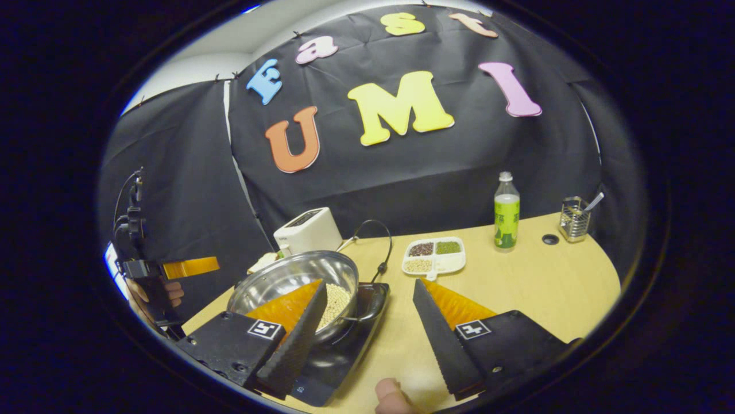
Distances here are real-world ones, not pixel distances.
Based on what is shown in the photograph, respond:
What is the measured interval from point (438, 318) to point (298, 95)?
36.41 inches

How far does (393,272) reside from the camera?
43.2 cm

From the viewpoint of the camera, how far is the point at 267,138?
728 millimetres

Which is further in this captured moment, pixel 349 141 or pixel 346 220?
pixel 346 220

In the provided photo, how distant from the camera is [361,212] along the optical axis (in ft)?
2.477

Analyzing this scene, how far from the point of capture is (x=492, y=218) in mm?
584

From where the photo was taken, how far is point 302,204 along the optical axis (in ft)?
2.597

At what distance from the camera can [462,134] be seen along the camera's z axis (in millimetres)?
528

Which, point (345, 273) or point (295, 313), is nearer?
point (295, 313)

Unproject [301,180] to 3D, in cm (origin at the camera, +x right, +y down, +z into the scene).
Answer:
(-29.5, -15.7, 76.5)

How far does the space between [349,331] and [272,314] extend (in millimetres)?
200

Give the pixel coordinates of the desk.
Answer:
(545,287)

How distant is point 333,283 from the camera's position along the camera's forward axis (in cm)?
33.6

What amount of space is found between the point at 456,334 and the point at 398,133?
26.81 inches

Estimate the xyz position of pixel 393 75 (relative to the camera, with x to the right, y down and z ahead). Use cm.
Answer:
(10.1, -62.3, 54.1)

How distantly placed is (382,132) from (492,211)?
1.761 ft

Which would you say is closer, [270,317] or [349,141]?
[270,317]

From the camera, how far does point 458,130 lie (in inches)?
20.82

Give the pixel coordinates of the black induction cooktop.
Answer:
(339, 359)
